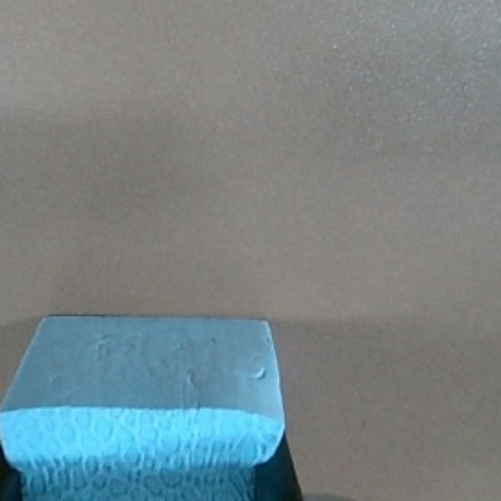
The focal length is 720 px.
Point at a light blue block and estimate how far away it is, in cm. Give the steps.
Position in the image: (139, 426)
Endpoints: (23, 477), (252, 477)
Apparent span = 252 - 23 = 229 px
Physical span ≈ 4.4 cm
Depth = focal length × physical span / apparent span = 720 × 4.4 / 229 = 13.8 cm
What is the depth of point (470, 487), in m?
0.20
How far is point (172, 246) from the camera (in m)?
0.19
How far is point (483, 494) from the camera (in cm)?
19.8
